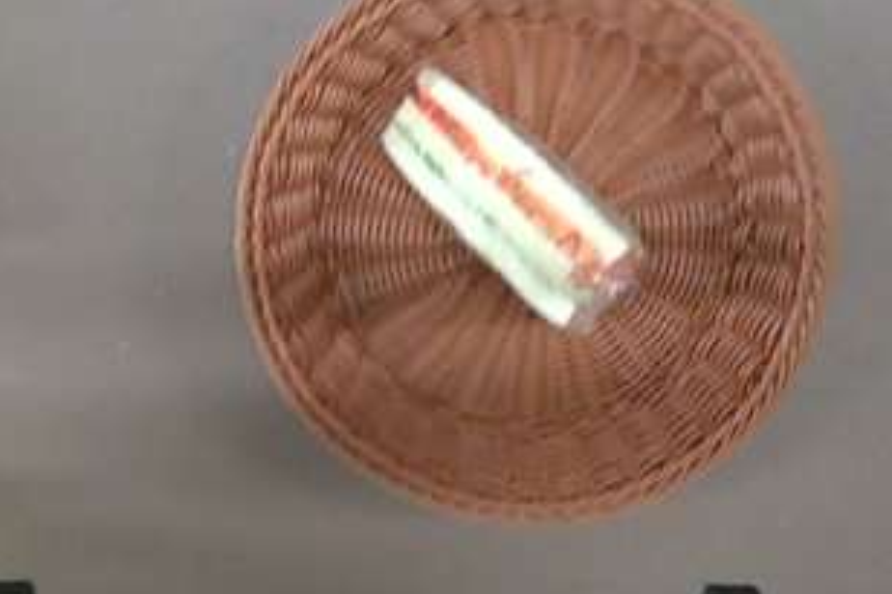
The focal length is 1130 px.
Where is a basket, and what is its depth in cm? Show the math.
Location: (485, 412)
Opposite edges: (238, 227), (832, 227)
Size in pixels = 832 - 238 = 594 px
Actual size ~ 29.1 cm
Distance = focal length * actual size / size in pixels = 1130 * 29.1 / 594 = 55.4 cm
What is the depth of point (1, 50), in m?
0.590
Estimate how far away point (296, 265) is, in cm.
57.9
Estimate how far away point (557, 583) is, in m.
0.645
